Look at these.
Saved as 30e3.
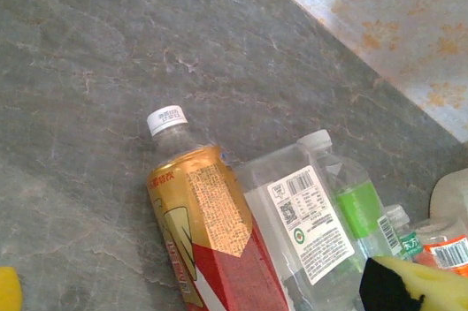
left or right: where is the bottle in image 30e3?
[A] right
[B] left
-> A
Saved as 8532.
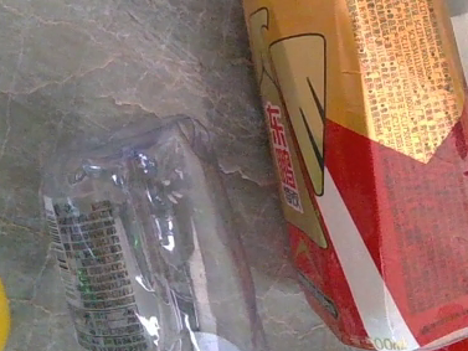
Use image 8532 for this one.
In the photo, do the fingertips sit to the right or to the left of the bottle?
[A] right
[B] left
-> B
